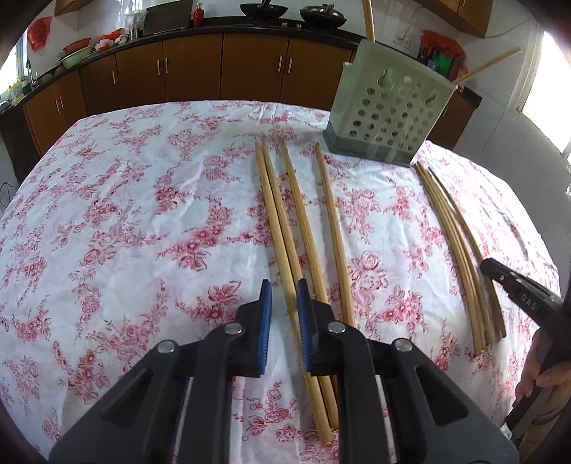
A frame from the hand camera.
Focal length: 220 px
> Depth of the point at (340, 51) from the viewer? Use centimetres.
About 92.0 cm
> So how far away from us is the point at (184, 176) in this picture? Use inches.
About 7.3 in
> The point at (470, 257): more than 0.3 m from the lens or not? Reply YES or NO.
NO
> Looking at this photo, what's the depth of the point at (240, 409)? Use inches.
About 3.5 in
